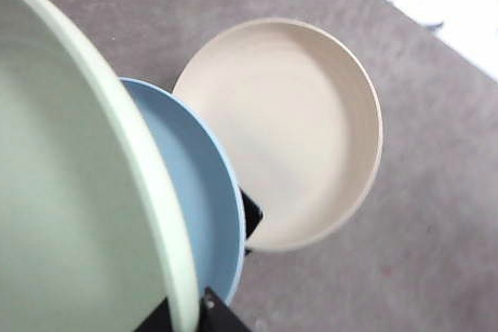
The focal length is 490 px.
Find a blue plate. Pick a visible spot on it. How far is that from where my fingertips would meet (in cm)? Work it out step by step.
Where the fingertips would meet: pixel (191, 305), depth ~ 13.3 cm
Blue plate: pixel (201, 173), depth ~ 32.2 cm
Forward = object depth - fingertip depth = 32.2 - 13.3 = 18.9 cm
Right of the fingertips ~ 0.7 cm
Down from the fingertips ~ -4.8 cm
Distance = sqrt(forward**2 + right**2 + down**2) = sqrt(18.9**2 + 0.7**2 + (-4.8)**2) = 19.5 cm
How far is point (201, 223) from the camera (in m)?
0.332
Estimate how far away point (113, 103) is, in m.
0.100
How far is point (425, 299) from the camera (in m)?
0.494
